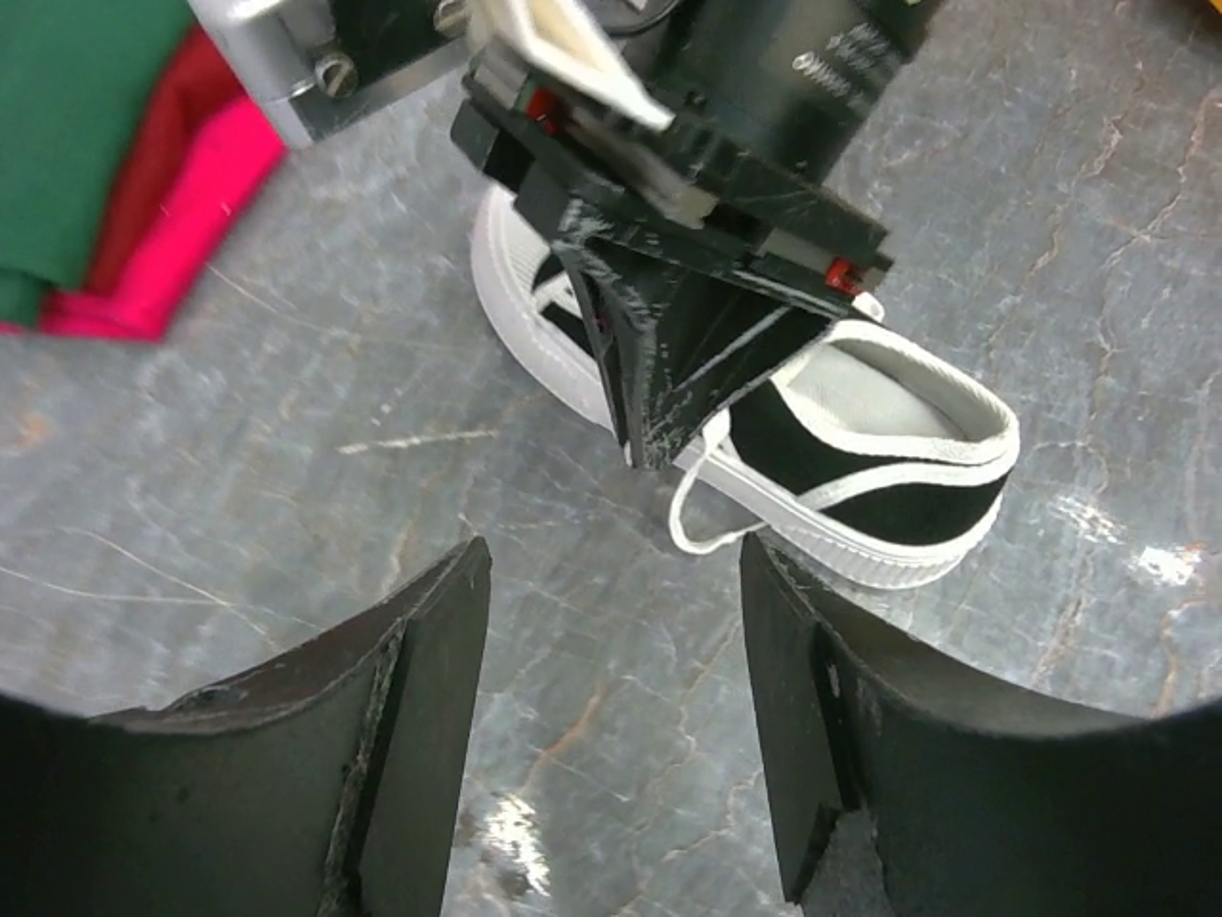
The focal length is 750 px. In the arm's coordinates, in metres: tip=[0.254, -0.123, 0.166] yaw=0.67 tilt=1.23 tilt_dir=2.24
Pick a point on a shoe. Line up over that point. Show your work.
Shoe: at (871, 453)
Where the gripper would land: (621, 646)
Offset right in the image ≈ 0.084 m
Offset up in the image ≈ 0.053 m
Image right, in the arm's axes = (cos(yaw), sin(yaw)) = (cos(0.67), sin(0.67)) = (0.784, 0.621)
Image up, in the arm's axes = (-sin(yaw), cos(yaw)) = (-0.621, 0.784)
Move = offset right * image right + offset up * image up = 0.084 * (0.784, 0.621) + 0.053 * (-0.621, 0.784) = (0.033, 0.094) m
Goal = tip + move = (0.254, -0.123) + (0.033, 0.094) = (0.287, -0.029) m
Distance to move = sqrt(0.033^2 + 0.094^2) = 0.100 m
Lined up before the move (within 0.02 m)? 0.100 >= 0.02, so no
